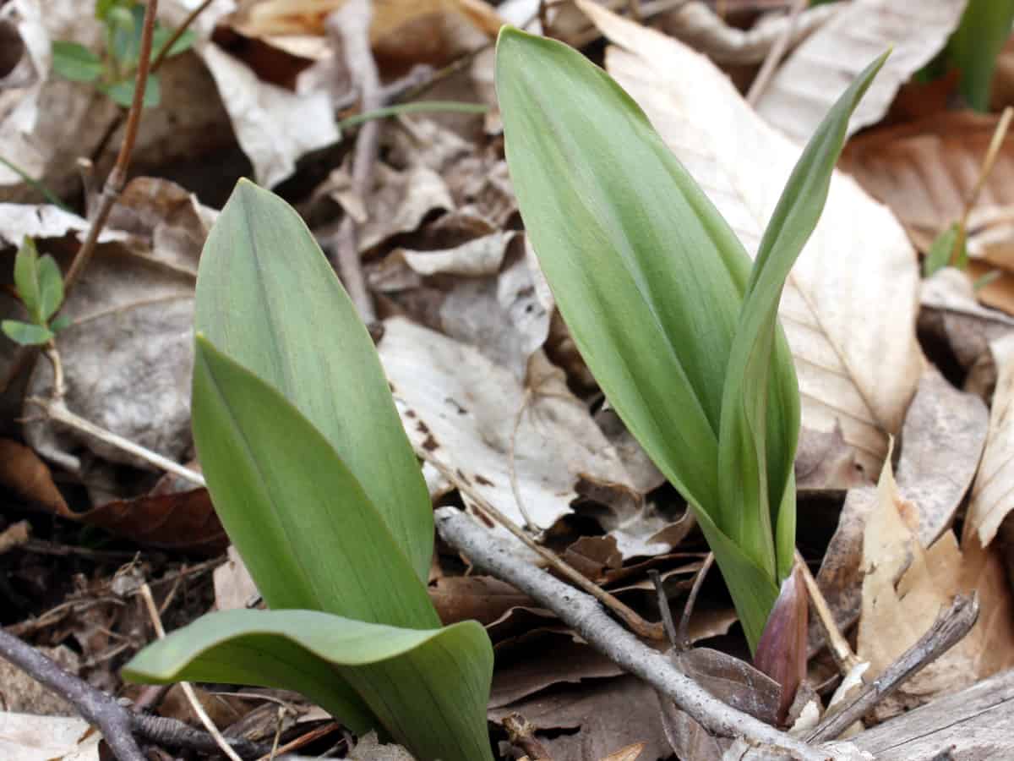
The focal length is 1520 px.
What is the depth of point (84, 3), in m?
0.41
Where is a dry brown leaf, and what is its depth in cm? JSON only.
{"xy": [919, 482], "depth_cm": 31.0}
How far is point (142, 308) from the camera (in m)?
0.36
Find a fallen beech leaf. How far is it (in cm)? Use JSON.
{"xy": [487, 429], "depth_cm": 33.8}
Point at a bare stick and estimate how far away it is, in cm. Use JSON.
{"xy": [548, 556], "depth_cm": 27.7}
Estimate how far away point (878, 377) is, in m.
0.34
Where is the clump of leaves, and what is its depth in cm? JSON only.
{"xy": [673, 298], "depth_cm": 25.2}
